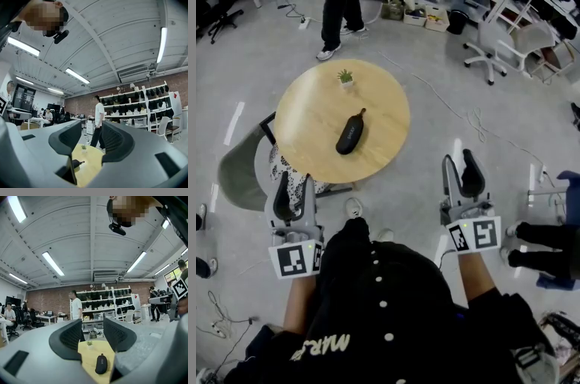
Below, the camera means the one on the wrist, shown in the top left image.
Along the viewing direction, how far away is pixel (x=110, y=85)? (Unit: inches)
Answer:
123.3 inches
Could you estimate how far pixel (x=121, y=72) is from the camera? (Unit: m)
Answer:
2.222 metres
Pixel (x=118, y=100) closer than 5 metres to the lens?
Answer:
Yes
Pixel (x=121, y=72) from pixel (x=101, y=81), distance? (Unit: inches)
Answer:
49.2 inches
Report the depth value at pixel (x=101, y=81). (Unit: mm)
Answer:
3171 millimetres
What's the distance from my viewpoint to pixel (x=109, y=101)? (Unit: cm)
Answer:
238.5 centimetres
